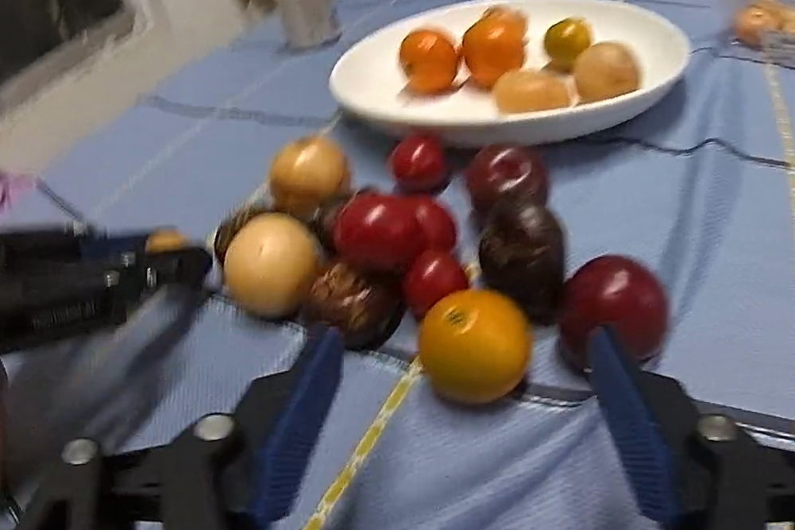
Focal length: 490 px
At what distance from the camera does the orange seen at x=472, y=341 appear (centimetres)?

14.9

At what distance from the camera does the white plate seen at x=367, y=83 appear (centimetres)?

35.7

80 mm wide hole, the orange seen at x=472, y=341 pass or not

Yes

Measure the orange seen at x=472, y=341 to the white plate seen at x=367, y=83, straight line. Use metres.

0.260

